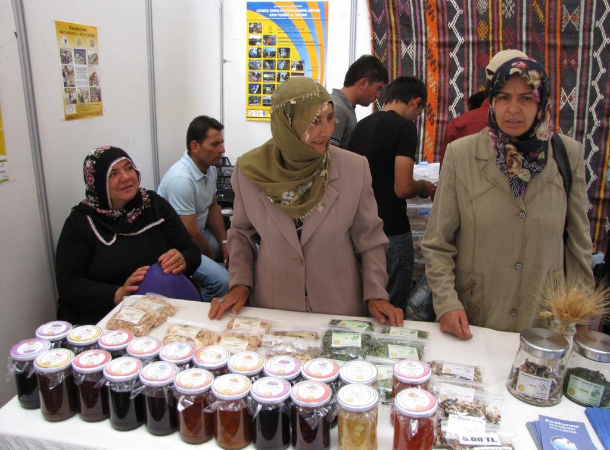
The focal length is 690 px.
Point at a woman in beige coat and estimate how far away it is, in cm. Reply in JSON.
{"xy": [507, 214], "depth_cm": 187.1}
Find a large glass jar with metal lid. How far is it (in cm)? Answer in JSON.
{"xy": [538, 368], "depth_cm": 157.4}
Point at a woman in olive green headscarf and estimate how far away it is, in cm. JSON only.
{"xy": [306, 219], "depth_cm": 196.0}
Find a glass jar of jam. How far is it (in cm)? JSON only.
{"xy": [194, 405], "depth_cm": 145.9}
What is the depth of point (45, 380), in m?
1.525
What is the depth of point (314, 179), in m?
1.963
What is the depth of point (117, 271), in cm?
244.2
